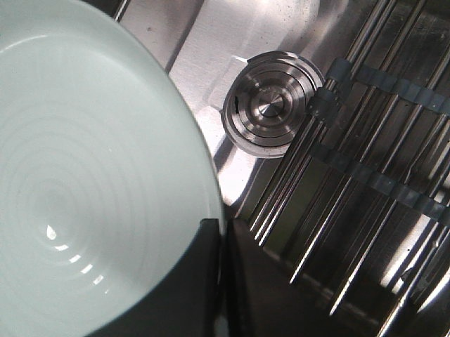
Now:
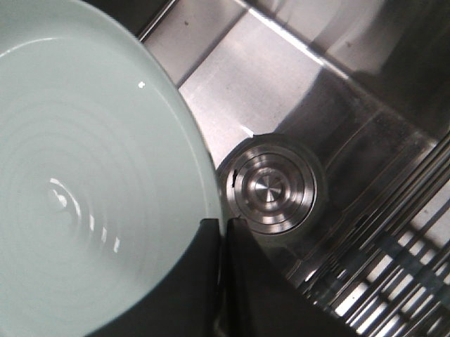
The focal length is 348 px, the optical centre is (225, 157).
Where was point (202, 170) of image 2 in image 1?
moved
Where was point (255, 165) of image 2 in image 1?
[254, 86]
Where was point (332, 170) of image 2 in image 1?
[328, 70]
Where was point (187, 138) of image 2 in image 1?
moved
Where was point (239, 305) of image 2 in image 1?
on the gripper
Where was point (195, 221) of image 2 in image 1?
moved
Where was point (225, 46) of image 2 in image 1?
out of view
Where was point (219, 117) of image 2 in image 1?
[210, 54]
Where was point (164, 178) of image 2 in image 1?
moved
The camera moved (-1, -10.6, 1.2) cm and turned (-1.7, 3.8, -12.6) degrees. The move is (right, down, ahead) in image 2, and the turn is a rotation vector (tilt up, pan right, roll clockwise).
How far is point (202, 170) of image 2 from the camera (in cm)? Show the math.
Match in image 1: it moved, so can't triangulate
Depth: about 12.5 cm
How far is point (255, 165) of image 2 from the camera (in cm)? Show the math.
Match in image 1: (254, 86)
Lens distortion: small
Corrected for the turn = (254, 86) rotated by (1.7, -3.8, 12.6) degrees = (247, 81)
Parallax in y = 81 - 165 = -84 px
Pixels from centre = 81 - 157 = -76 px
Depth = (focal length * move down - pixels from centre * move ahead) / parallax = (348 * (-10.6) - (-76) * 1.2) / (-84) = (-3688.8 - (-91.2)) / (-84) = -3597.6 / (-84) = 42.8 cm
